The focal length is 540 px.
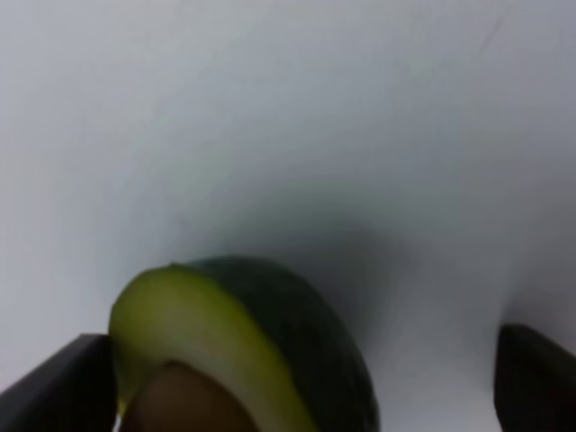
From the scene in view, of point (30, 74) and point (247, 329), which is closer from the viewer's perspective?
point (247, 329)

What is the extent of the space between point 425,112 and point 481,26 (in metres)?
0.02

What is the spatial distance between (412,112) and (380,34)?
1.6cm

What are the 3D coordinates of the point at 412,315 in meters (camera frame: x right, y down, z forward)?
(0.030, 0.023, 0.128)

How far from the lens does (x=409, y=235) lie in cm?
12.0

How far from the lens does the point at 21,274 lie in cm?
14.5

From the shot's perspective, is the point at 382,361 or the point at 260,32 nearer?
the point at 260,32

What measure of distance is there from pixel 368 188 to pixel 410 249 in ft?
0.06

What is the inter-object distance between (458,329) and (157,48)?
92 mm

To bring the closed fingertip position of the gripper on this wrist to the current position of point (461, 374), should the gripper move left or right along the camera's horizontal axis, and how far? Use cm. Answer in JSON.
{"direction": "right", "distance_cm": 3.8}

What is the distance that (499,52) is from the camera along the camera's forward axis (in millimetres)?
101

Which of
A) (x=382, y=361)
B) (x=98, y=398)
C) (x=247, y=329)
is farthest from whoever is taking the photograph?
(x=382, y=361)

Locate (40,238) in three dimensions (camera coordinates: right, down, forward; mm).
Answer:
(-62, 5, 138)

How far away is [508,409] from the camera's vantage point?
0.11 m

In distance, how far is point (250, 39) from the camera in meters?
0.11

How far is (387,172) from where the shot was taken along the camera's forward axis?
11.5cm

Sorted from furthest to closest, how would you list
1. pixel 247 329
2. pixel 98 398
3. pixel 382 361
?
pixel 382 361, pixel 98 398, pixel 247 329

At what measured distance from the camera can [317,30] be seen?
4.13 inches

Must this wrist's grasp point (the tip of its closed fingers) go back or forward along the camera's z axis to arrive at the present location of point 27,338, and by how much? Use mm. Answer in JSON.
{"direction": "forward", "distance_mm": 35}

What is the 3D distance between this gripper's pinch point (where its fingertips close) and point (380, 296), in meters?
0.02

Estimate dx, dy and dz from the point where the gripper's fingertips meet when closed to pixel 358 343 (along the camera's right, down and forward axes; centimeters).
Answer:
(1.3, 0.0, 1.3)

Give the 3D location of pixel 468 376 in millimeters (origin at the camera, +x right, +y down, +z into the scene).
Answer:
(44, 38, 132)

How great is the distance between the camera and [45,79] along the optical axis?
12.0 cm

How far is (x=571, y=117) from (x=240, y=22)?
0.07m

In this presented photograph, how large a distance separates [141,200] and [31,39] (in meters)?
0.04

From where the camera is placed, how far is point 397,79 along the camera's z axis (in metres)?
0.11
